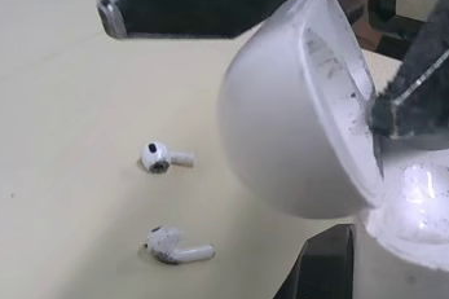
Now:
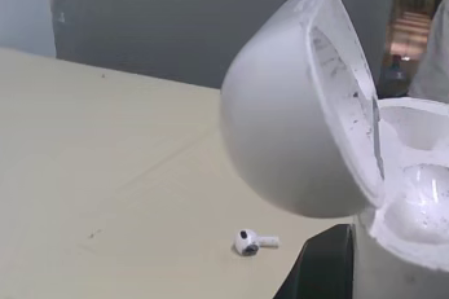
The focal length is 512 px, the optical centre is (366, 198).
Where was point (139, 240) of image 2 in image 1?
[22, 143]
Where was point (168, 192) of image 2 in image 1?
[65, 90]
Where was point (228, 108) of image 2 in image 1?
on the gripper
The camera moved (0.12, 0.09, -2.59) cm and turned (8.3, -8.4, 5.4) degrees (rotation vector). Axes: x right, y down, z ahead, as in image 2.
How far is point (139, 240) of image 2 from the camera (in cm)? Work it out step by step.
Same point in image 1: (22, 143)
Lens distortion: too large to triangulate
Depth by eye: about 31.6 cm
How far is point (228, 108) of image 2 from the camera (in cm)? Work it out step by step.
Same point in image 1: it moves with the camera, so can't triangulate
Depth by eye: about 6.2 cm
